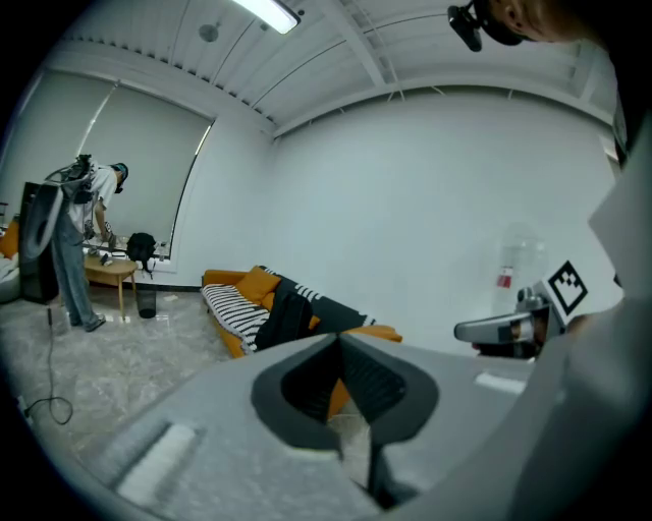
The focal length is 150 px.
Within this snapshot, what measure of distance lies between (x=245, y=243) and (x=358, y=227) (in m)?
1.855

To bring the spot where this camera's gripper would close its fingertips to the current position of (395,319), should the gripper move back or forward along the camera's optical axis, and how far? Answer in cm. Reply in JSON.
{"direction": "forward", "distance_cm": 80.9}

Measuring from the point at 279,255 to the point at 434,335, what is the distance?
5.209 feet

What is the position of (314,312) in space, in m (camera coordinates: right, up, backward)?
(-0.130, -0.429, -1.184)

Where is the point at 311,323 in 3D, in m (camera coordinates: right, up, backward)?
(-0.146, -0.480, -1.099)

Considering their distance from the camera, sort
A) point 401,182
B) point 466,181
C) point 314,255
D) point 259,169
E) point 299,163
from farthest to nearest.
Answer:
1. point 259,169
2. point 299,163
3. point 314,255
4. point 401,182
5. point 466,181

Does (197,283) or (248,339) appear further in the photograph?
(197,283)

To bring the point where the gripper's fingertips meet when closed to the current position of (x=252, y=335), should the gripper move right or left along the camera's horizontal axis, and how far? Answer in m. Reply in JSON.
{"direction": "left", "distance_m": 0.515}

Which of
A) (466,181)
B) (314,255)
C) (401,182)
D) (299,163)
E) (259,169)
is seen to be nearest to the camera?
(466,181)

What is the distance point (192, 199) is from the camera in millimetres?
1502

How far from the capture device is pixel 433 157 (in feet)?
2.849

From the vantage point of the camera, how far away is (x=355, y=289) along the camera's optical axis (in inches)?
43.96

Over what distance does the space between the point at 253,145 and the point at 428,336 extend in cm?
304.4

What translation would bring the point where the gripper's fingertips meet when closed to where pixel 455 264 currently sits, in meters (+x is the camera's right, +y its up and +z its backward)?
(0.724, 0.026, -0.643)

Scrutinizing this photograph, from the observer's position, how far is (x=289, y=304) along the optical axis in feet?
2.439

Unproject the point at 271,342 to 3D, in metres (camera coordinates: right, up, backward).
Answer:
(-0.303, -0.427, -0.702)

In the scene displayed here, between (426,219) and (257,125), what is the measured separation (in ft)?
8.820

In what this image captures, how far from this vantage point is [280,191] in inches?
72.79

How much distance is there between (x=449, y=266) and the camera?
0.775 m

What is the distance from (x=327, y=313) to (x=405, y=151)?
1427 mm

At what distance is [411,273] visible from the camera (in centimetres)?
90.6

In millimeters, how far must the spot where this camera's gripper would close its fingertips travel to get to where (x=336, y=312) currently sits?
1067

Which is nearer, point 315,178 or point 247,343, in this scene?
point 247,343

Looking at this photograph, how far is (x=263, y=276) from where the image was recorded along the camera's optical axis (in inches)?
62.03

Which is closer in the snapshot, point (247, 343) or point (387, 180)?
point (247, 343)

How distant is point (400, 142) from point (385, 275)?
108.7 cm

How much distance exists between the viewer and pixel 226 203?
185.2 centimetres
